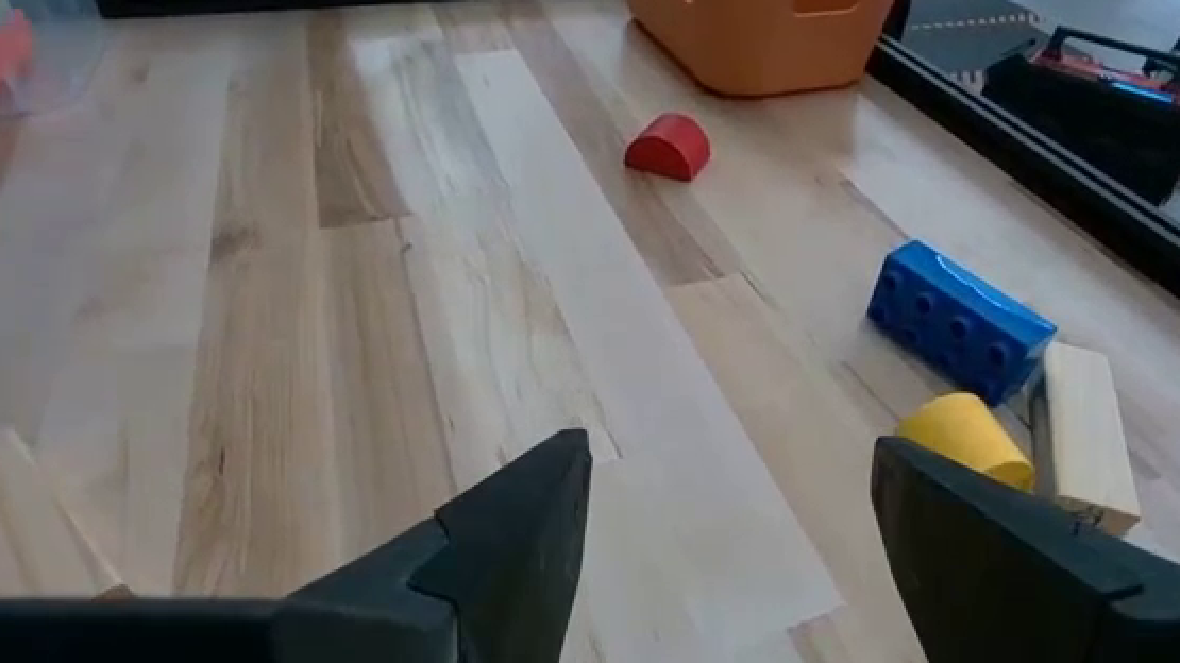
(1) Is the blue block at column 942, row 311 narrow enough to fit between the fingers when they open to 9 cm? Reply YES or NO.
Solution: YES
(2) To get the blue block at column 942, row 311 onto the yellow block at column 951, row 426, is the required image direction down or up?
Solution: down
